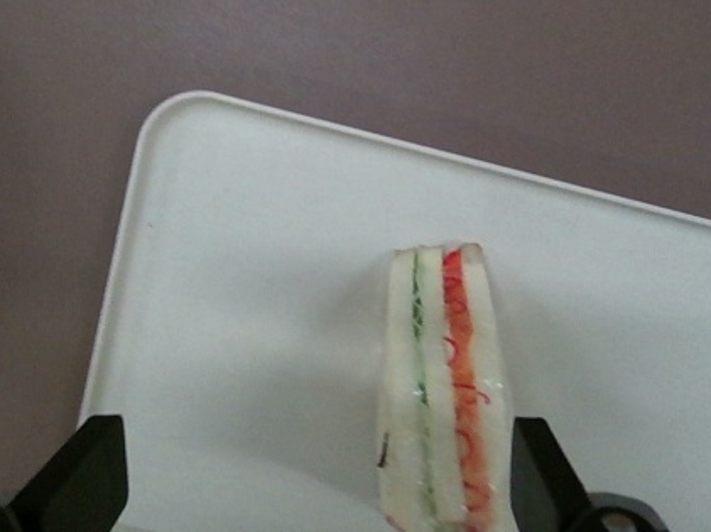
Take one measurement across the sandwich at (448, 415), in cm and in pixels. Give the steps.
Real size ≈ 5.9 cm
Opposite edges: (378, 421), (511, 411)
Apparent size = √((511 − 378)² + (421 − 411)²) = 133 px
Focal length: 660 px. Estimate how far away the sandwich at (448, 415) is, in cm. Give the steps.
Depth = focal length × real size / apparent size = 660 × 5.9 / 133 = 29.3 cm
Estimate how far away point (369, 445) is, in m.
0.361
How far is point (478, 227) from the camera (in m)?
0.349
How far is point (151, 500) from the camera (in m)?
0.365
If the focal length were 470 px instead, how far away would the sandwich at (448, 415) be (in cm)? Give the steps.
Depth = focal length × real size / apparent size = 470 × 5.9 / 133 = 20.8 cm
